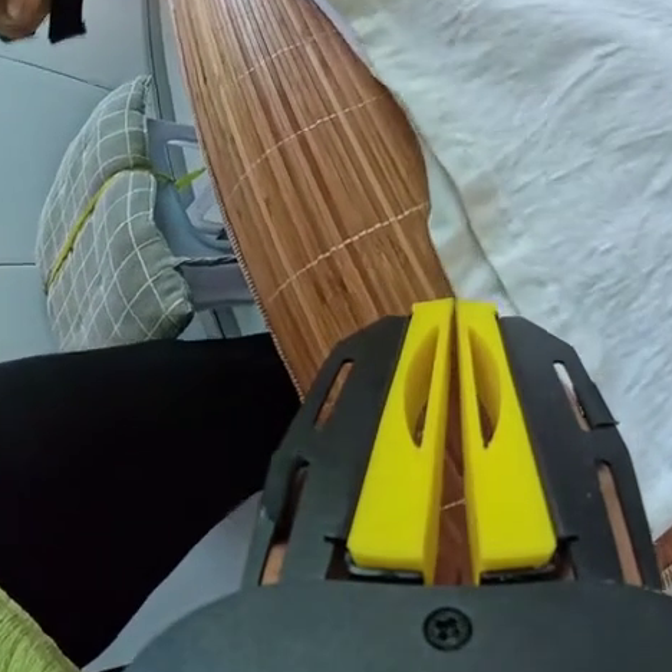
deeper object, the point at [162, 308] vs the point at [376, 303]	point at [162, 308]
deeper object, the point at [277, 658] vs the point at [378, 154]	point at [378, 154]
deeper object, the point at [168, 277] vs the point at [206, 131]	point at [168, 277]
